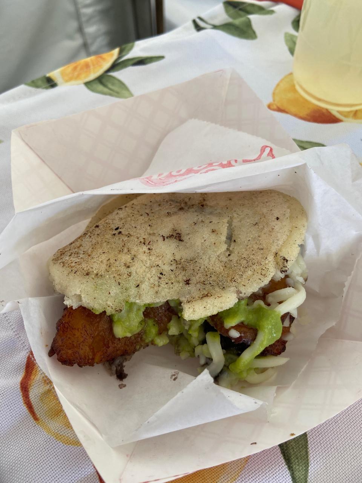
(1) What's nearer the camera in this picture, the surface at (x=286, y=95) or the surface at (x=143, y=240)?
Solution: surface at (x=143, y=240)
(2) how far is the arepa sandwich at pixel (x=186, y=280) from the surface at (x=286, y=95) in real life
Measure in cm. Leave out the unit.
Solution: 18.4
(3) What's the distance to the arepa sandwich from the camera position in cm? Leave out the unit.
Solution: 27.2
